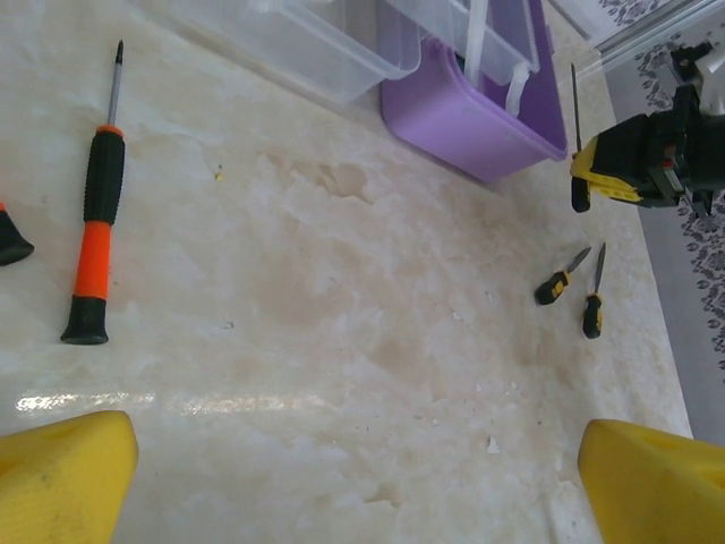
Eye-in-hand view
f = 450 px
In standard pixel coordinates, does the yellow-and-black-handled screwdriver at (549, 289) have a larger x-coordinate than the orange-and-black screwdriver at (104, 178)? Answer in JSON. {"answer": "yes"}
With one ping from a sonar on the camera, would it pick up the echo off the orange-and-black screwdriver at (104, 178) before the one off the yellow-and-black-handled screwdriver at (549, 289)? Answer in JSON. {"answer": "yes"}
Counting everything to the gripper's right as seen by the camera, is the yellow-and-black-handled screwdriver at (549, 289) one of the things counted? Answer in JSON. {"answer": "yes"}
